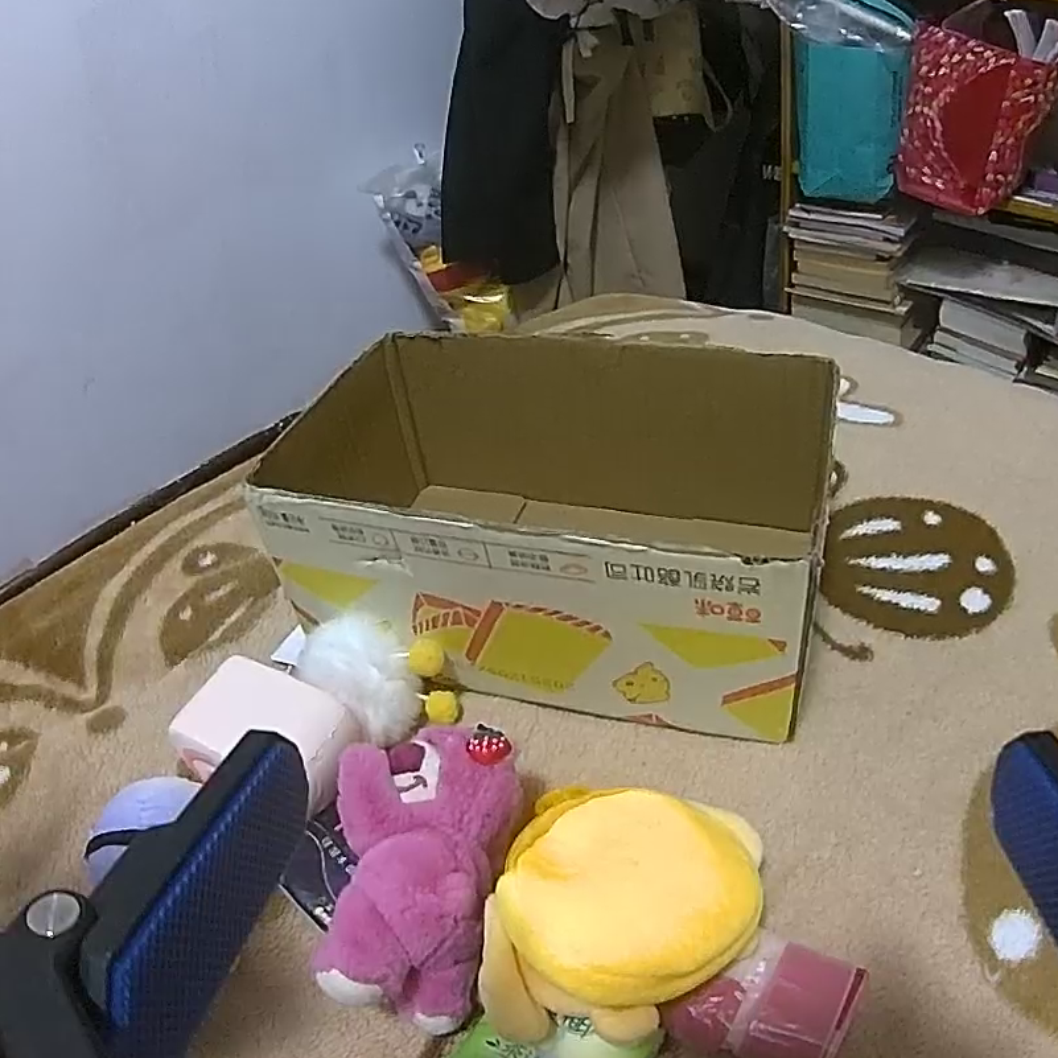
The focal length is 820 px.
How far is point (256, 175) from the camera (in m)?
1.110
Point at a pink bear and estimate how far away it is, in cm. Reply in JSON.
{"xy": [428, 810], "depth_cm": 26.1}
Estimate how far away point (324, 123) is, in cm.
116.0
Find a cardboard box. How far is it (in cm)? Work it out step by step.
Pixel: (612, 469)
Endpoints: (509, 696), (559, 337)
Apparent size = √((559 - 509)² + (696 - 337)²) = 362 px
True size ≈ 18.0 cm
Distance = focal length · true size / apparent size = 820 · 18.0 / 362 = 40.8 cm
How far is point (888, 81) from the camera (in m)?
0.990
